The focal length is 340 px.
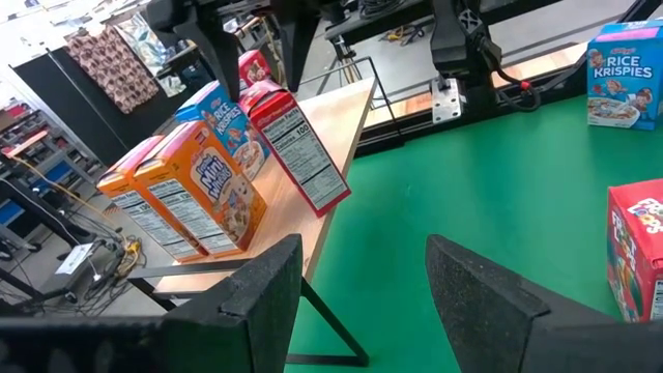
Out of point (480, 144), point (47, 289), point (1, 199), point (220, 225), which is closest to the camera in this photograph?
point (220, 225)

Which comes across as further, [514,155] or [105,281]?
[105,281]

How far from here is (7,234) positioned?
136.82 inches

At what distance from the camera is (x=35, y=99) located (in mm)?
4080

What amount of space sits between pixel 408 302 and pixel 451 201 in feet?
0.540

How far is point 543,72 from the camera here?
1.976ft

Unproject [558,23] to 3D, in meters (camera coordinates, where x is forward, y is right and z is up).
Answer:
(2.501, 1.691, 1.254)

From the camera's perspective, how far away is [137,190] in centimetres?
30.9

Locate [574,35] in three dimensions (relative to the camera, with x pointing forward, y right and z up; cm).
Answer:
(236.7, 171.1, 109.8)

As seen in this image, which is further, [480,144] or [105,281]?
[105,281]

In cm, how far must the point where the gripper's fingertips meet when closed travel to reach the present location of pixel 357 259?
37.4

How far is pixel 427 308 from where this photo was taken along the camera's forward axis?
1.224 feet

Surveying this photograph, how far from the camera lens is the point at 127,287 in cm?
236.5

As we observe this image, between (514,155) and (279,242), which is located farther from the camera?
(514,155)

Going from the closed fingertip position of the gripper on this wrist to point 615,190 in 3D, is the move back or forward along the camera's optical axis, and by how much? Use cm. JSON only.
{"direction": "forward", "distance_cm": 13.3}

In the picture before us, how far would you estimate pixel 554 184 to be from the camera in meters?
0.417

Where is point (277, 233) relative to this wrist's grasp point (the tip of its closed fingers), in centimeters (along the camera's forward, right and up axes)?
(23.4, -6.9, -2.6)

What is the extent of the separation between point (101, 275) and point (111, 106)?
3.011 meters

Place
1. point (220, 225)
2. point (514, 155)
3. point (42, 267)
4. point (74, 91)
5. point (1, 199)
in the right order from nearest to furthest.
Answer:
point (220, 225) < point (514, 155) < point (1, 199) < point (42, 267) < point (74, 91)

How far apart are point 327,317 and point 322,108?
0.349 m

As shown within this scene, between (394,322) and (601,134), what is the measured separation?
14.65 inches

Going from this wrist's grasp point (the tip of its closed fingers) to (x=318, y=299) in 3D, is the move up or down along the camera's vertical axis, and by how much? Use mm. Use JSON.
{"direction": "down", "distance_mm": 75}

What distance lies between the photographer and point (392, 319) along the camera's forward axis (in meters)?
0.381

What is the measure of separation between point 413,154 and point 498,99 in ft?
0.550

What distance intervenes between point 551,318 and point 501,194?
1.414ft

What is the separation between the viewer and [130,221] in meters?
3.234

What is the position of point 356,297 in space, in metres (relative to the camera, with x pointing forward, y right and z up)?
(0.426, 0.028, -0.137)
